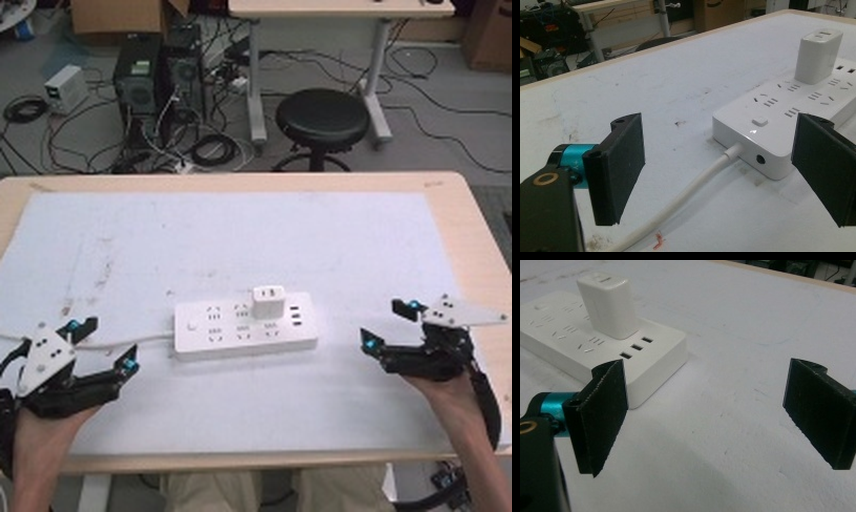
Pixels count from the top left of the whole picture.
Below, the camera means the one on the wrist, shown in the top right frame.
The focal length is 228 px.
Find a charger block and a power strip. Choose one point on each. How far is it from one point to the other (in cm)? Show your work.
Charger block: pixel (818, 56), depth ~ 24.0 cm
Power strip: pixel (801, 99), depth ~ 23.7 cm
Difference in the image plane ~ 5.0 cm
Depth difference = 24.0 - 23.7 = 0.3 cm
Total distance = sqrt(difference in the image plane**2 + depth difference**2) = sqrt(5.0**2 + 0.3**2) = 5.0 cm
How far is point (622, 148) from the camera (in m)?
0.082
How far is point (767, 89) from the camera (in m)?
0.258
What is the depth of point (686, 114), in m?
0.283
